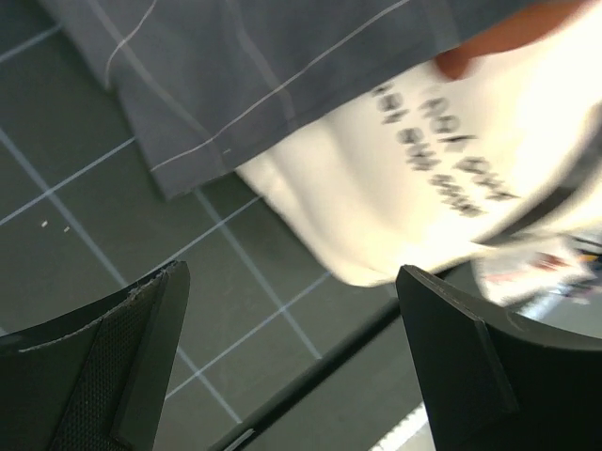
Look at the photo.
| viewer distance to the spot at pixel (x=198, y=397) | 37 centimeters. |
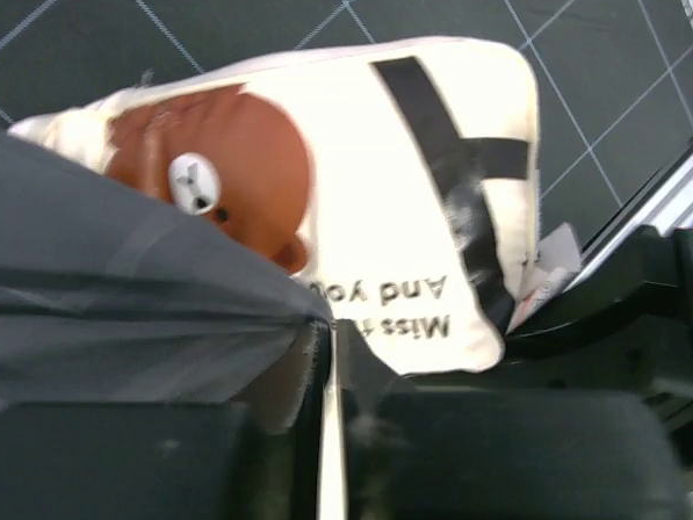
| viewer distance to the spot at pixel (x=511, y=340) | 19 centimeters. |
